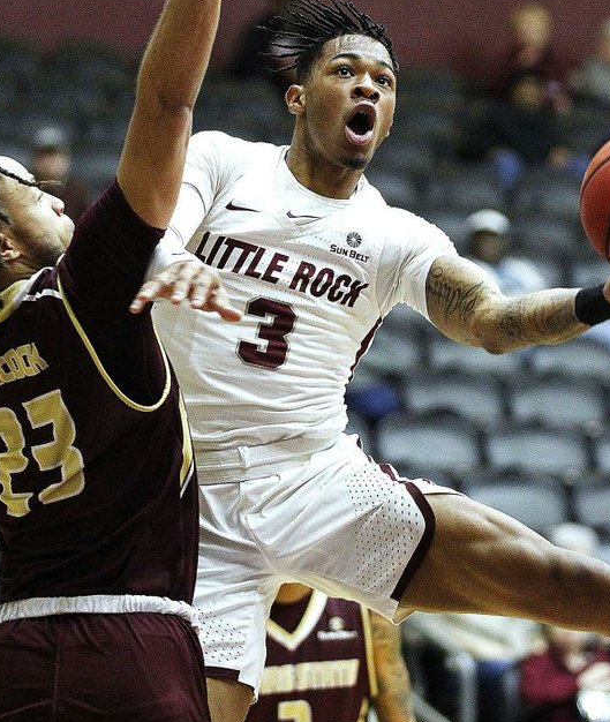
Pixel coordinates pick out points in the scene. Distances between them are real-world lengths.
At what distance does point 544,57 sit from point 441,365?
5.54 metres

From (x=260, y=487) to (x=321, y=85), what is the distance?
1.09 m

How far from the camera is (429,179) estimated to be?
14.0 meters

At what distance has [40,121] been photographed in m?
13.4

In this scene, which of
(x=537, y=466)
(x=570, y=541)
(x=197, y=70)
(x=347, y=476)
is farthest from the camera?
(x=537, y=466)

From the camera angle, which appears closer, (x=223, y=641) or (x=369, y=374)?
(x=223, y=641)

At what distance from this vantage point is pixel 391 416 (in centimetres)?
1058

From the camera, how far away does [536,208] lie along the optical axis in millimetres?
14353

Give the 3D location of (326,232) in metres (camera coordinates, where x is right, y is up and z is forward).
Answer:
(0.06, 0.34, 4.92)

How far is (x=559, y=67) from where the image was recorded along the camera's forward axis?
1753cm

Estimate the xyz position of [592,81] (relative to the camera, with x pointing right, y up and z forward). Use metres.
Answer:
(2.61, 2.54, 16.99)

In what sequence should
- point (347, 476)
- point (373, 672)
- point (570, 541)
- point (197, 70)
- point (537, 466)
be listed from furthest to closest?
1. point (537, 466)
2. point (570, 541)
3. point (373, 672)
4. point (347, 476)
5. point (197, 70)

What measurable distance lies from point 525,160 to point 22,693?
12048 mm

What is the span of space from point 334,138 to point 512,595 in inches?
51.3

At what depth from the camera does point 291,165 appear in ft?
16.7

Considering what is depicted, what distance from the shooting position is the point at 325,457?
4.84m

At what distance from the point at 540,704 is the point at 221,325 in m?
4.28

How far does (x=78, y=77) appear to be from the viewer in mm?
14937

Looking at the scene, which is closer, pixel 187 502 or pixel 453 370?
pixel 187 502

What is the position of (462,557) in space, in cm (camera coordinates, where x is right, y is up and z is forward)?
(38, -48, 455)

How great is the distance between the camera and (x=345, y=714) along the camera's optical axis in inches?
227

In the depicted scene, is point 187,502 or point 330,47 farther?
point 330,47

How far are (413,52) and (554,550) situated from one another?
543 inches
